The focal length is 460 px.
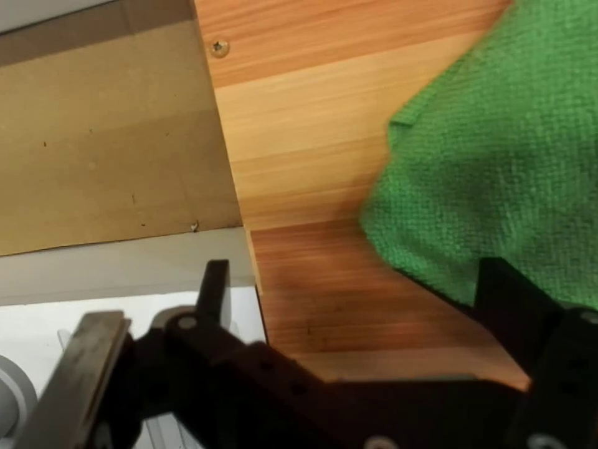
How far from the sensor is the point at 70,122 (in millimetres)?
296

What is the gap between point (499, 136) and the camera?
0.459ft

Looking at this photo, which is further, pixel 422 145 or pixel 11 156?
pixel 11 156

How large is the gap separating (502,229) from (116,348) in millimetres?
118

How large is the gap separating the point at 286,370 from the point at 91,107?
26.4 cm

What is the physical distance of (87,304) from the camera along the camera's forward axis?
0.228m

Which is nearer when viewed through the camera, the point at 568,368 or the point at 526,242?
the point at 568,368

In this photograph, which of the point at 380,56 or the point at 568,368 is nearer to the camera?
the point at 568,368

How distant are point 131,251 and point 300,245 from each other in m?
0.159

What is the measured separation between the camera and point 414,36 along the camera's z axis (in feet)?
0.523

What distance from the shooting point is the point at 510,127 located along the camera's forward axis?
5.42 inches

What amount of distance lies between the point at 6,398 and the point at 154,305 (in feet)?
0.343

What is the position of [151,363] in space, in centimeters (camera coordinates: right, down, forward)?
(-3.4, 3.2, 10.2)

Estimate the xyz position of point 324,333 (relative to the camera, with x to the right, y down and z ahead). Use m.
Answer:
(0.011, 0.048, 0.201)

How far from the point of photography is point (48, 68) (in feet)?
0.932

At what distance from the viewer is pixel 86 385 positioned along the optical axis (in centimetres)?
8.4

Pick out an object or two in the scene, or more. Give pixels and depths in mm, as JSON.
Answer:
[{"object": "towel", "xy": [553, 169], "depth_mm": 137}]

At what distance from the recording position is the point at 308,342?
0.669ft
